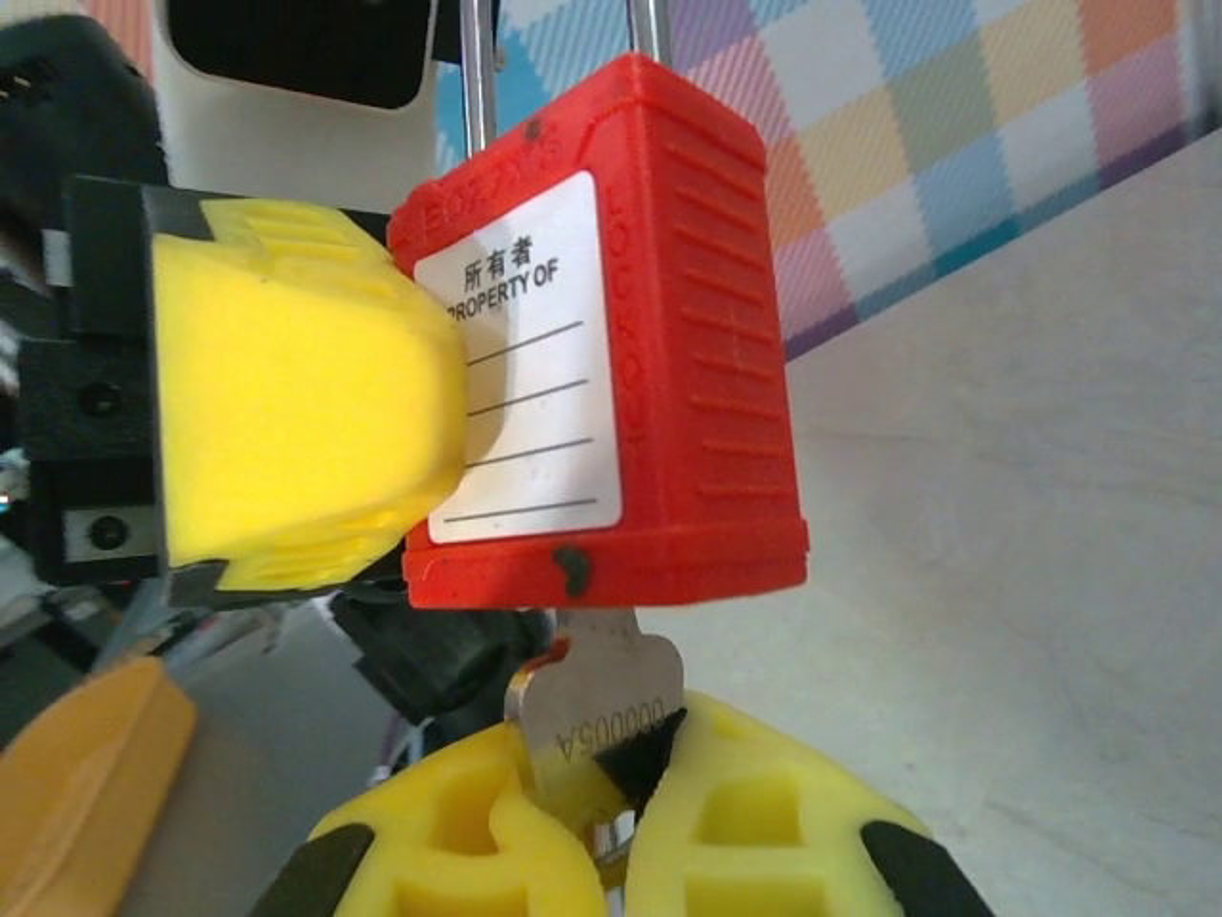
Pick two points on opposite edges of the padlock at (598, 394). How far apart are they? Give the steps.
Actual size ≈ 4.4 cm
Edge pixels: (584, 79), (608, 606)
Size in the image = √((608 − 584)² + (606 − 79)²) = 528 px
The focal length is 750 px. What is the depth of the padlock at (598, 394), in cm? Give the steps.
Depth = focal length × actual size ÷ size in the image = 750 × 4.4 ÷ 528 = 6.3 cm
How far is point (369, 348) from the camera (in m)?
0.070
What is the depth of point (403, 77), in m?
0.132
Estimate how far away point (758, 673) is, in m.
0.429
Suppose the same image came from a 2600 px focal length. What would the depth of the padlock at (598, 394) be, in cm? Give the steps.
Depth = focal length × actual size ÷ size in the image = 2600 × 4.4 ÷ 528 = 21.7 cm
